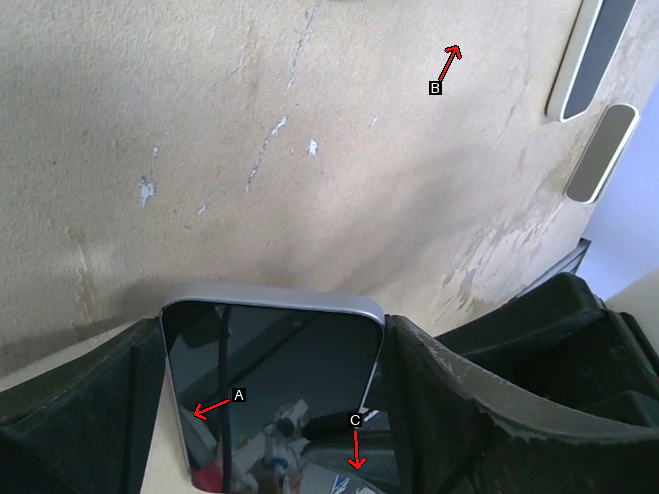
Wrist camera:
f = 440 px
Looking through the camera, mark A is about 16.4 centimeters away.
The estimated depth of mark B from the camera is 22.1 centimeters.
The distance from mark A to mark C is 6.8 centimeters.
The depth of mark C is 17.6 centimeters.
